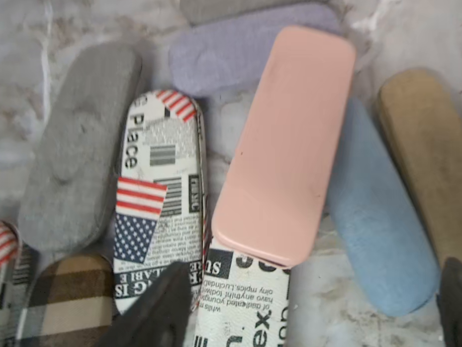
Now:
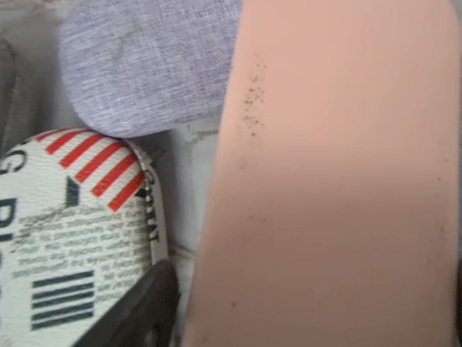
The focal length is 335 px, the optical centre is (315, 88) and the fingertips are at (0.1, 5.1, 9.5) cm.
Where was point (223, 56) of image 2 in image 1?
[242, 61]
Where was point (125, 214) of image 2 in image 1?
[189, 123]
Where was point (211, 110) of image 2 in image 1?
[236, 84]
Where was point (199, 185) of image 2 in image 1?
[223, 124]
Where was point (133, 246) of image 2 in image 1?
[192, 137]
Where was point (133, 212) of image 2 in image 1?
[192, 122]
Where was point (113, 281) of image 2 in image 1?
[183, 150]
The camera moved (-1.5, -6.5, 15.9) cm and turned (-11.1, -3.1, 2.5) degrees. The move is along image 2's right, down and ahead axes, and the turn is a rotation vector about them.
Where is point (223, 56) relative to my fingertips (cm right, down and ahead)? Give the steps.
Same point in image 1: (242, 61)
Lens distortion: small
Corrected for the turn = (242, 61) rotated by (11.1, 3.1, -2.5) degrees = (256, -3)
Disparity in y = -3 − 56 = -59 px
Pixels from centre = -3 − 88 = -91 px
Depth = (focal length × move down − pixels from centre × move ahead) ÷ disparity = (335 × (-6.5) − (-91) × 15.9) ÷ (-59) = (-2177.5 − (-1446.9)) ÷ (-59) = -730.6 ÷ (-59) = 12.4 cm
Right of the camera = (x − centre x) × depth ÷ focal length = (223 − 315) × 12.4 ÷ 335 = -3.4 cm
Down from the camera = (y − centre y) × depth ÷ focal length = (56 − 88) × 12.4 ÷ 335 = -1.2 cm
From the fingertips = (right, down, depth) − fingertips = (-3.4, -1.2, 12.4) − (0.1, 5.1, 9.5) = (-3.5, -6.3, 2.9) cm
Would closing now pinch that exact spot? no
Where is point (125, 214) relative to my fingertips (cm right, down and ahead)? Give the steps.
Same point in image 1: (189, 123)
Lens distortion: small
Corrected for the turn = (189, 123) rotated by (11.1, 3.1, -2.5) degrees = (210, 63)
Disparity in y = 63 − 214 = -151 px
Pixels from centre = 63 − 88 = -25 px
Depth = (focal length × move down − pixels from centre × move ahead) ÷ disparity = (335 × (-6.5) − (-25) × 15.9) ÷ (-151) = (-2177.5 − (-397.5)) ÷ (-151) = -1780 ÷ (-151) = 11.8 cm
Right of the camera ≈ -6.7 cm
Down from the camera ≈ 4.2 cm
From the fingertips = (right, down, depth) − fingertips = (-6.7, 4.2, 11.8) − (0.1, 5.1, 9.5) = (-6.8, -0.9, 2.3) cm
Would closing now pinch that exact spot? no
